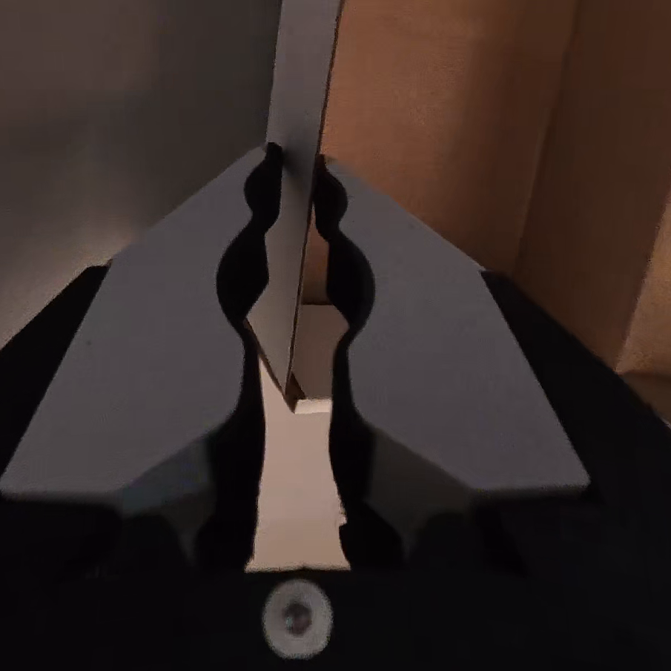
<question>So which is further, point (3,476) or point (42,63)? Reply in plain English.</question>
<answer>Of the two, point (3,476) and point (42,63), the farther is point (42,63).</answer>
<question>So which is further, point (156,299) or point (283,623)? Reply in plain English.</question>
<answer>Of the two, point (156,299) and point (283,623), the farther is point (156,299).</answer>
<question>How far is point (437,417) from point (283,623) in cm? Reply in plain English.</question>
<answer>The vector from point (437,417) to point (283,623) has a length of 2.9 centimeters.</answer>
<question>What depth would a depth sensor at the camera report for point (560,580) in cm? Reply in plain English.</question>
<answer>Point (560,580) has a depth from the camera of 6.4 centimeters.</answer>
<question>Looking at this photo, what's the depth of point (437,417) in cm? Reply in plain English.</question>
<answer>Measured from the camera, point (437,417) is 7.6 centimeters away.</answer>
